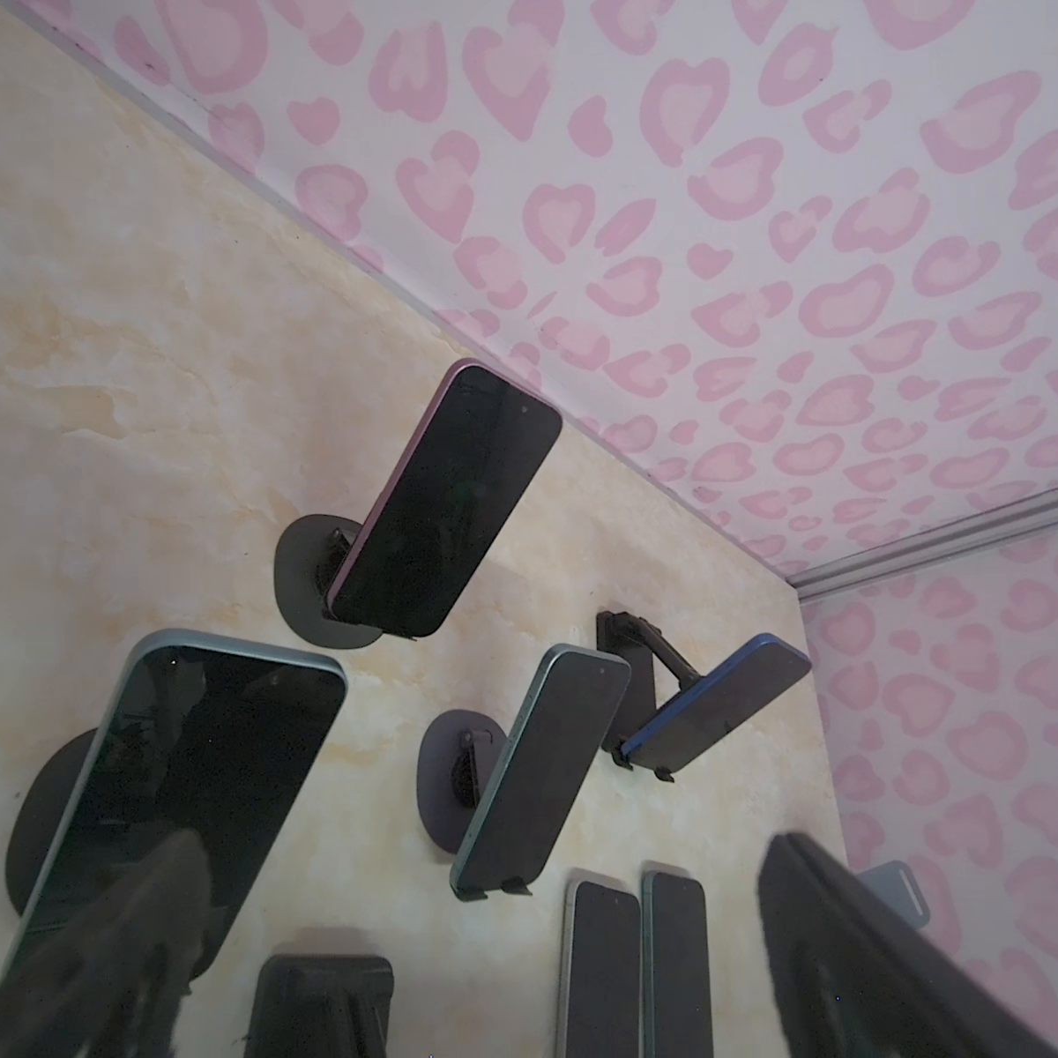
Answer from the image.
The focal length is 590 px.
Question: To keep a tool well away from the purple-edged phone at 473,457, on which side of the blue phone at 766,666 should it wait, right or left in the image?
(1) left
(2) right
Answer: (2)

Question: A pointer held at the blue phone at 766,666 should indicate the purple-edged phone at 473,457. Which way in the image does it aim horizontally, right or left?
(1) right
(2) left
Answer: (2)

